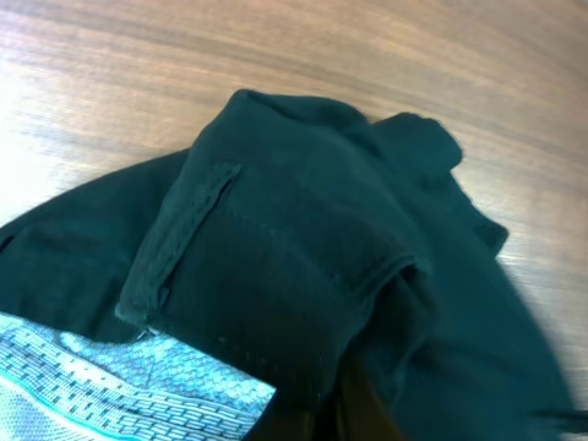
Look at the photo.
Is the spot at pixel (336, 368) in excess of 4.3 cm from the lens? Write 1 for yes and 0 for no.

1

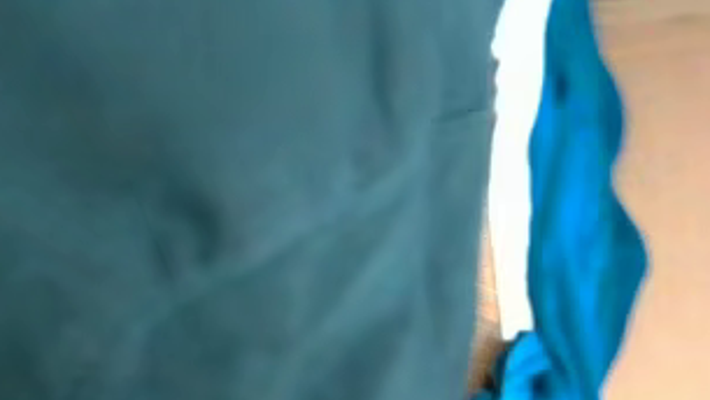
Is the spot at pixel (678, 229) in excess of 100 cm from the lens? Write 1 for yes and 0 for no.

0

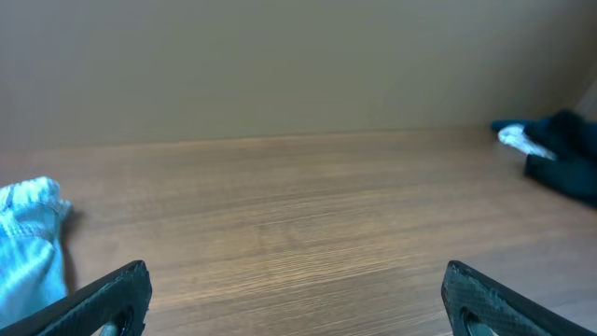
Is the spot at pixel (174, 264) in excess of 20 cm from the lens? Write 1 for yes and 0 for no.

1

